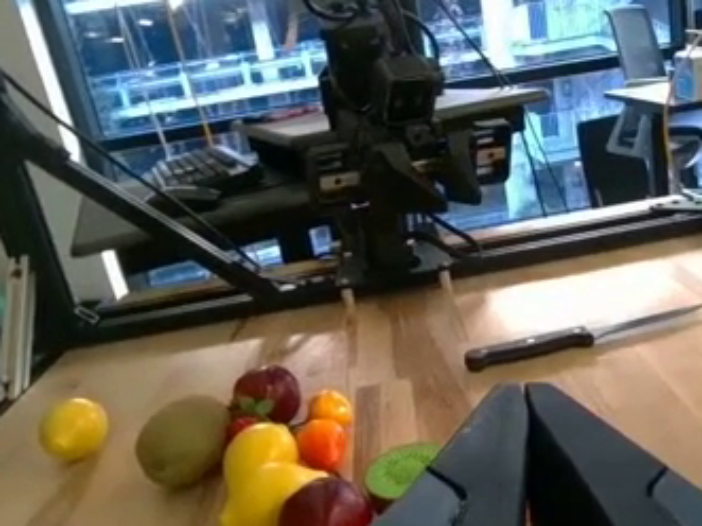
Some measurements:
| greater camera distance (the fruit at (253, 450), point (518, 471)) | the fruit at (253, 450) |
| point (433, 334) ↔ the fruit at (253, 450) distance | 244 mm |
| point (433, 334) camera distance | 622 mm |
